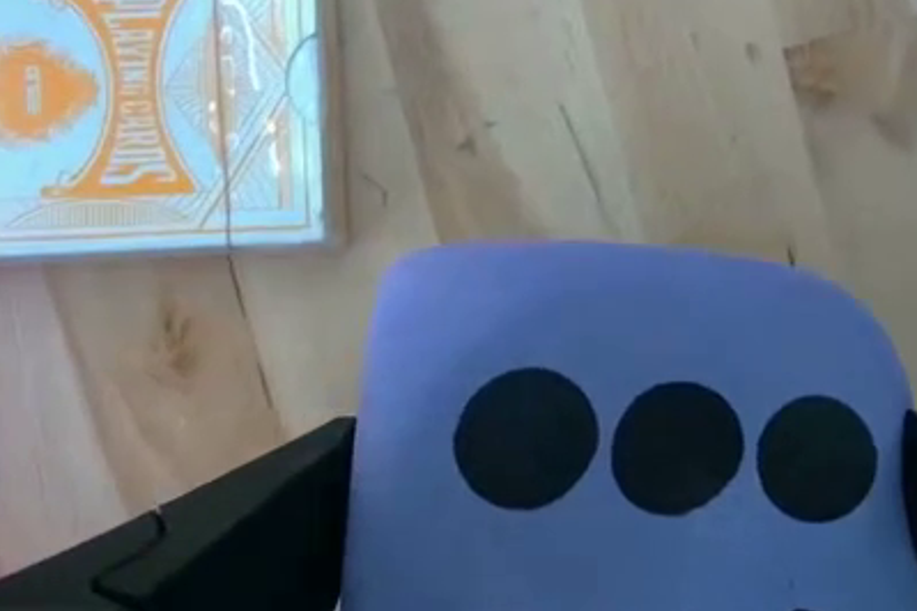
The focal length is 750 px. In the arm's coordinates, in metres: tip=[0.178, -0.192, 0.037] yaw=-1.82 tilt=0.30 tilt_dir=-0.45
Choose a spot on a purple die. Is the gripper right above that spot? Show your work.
Purple die: pixel (630, 504)
Spot straight below the gripper: (636, 445)
Gap right in the image ≈ -0.003 m
Gap up in the image ≈ -0.006 m
Image right, in the arm's axes = (cos(yaw), sin(yaw)) = (cos(-1.82), sin(-1.82)) = (-0.247, -0.969)
Image up, in the arm's axes = (-sin(yaw), cos(yaw)) = (0.969, -0.247)
Move = gap right × image right + gap up × image up = -0.003 × (-0.247, -0.969) + (-0.006) × (0.969, -0.247) = (-0.005, 0.004) m
Target = tip + move = (0.178, -0.192) + (-0.005, 0.004) = (0.173, -0.188) m
Length of the move = √((-0.005)² + 0.004²) = 0.006 m
Lined up (within 0.02 m)? 0.006 < 0.02, so yes
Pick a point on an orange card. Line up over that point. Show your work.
Orange card: pixel (95, 90)
Spot straight below the gripper: (636, 445)
Gap right in the image ≈ -0.098 m
Gap up in the image ≈ 0.061 m
Image right, in the arm's axes = (cos(yaw), sin(yaw)) = (cos(-1.82), sin(-1.82)) = (-0.247, -0.969)
Image up, in the arm's axes = (-sin(yaw), cos(yaw)) = (0.969, -0.247)
Move = gap right × image right + gap up × image up = -0.098 × (-0.247, -0.969) + 0.061 × (0.969, -0.247) = (0.083, 0.080) m
Target = tip + move = (0.178, -0.192) + (0.083, 0.080) = (0.261, -0.112) m
Length of the move = √(0.083² + 0.080²) = 0.115 m
Lined up before moving (within 0.02 m)? 0.115 ≥ 0.02, so no
